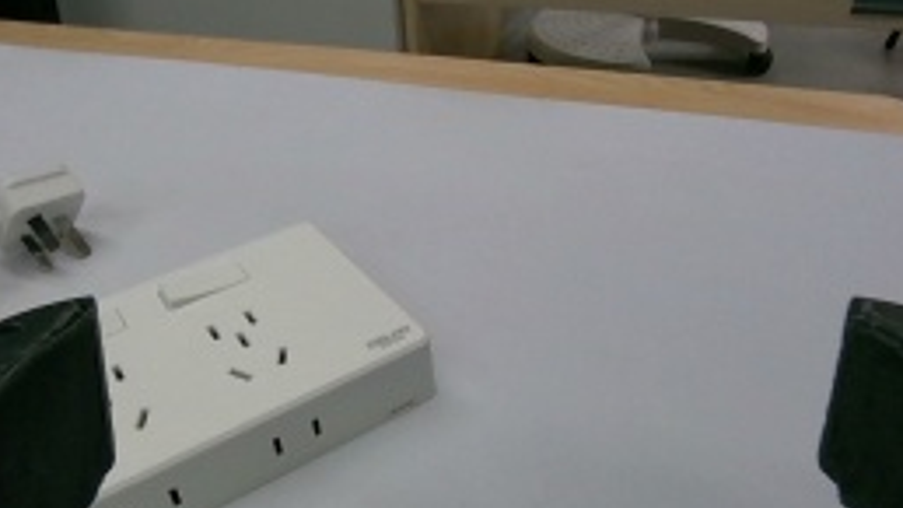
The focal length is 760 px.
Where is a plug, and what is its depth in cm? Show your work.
Pixel: (33, 201)
Edge pixels: (32, 176), (43, 267)
Apparent size = sqrt((43 - 32)**2 + (267 - 176)**2) = 92 px
True size ~ 3.8 cm
Depth = focal length * true size / apparent size = 760 * 3.8 / 92 = 31.4 cm
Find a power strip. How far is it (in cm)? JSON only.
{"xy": [267, 355], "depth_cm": 23.1}
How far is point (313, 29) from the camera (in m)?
1.631
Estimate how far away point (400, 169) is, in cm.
37.0
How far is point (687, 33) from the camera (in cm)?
192.5
